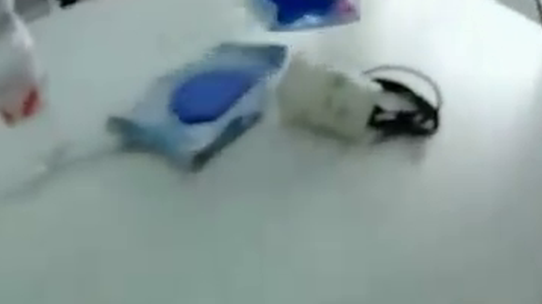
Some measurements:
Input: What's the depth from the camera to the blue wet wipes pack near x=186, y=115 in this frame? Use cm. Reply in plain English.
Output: Maybe 28.5 cm.
